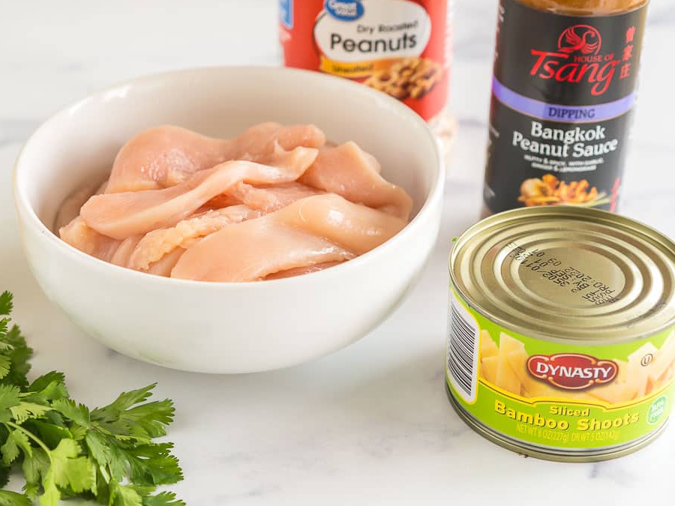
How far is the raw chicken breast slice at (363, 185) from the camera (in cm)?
72.9
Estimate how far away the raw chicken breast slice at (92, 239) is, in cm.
70.8
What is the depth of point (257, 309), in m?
0.68
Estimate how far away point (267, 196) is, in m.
0.71
